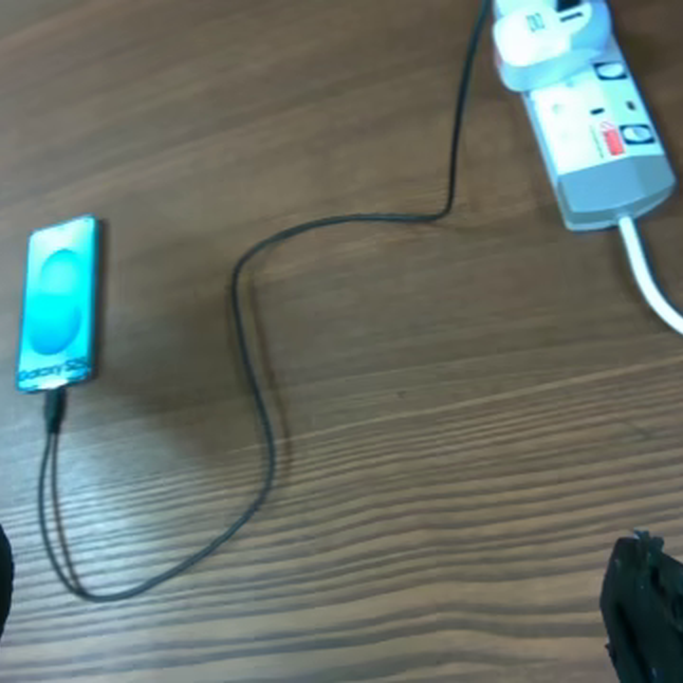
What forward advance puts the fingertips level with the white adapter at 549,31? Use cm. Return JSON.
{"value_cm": 36.8}

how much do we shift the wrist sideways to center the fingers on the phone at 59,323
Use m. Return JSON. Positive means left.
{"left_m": 0.201}

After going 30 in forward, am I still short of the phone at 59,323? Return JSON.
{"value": false}

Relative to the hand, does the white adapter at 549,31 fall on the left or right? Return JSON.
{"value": "right"}

